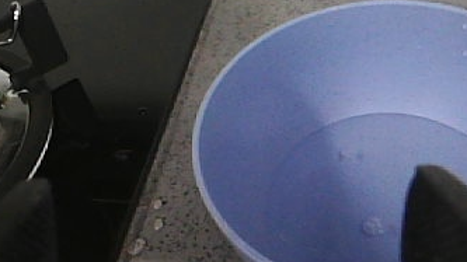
Within 0.05m, is the end effector aimed at the light blue bowl near 319,121? Yes or no?
Answer:
No
How far ahead of the fingertips, along the approach axis, is the light blue bowl near 319,121? (Unit: metres) Reply in plain English.
Answer:
Estimated 0.203m.
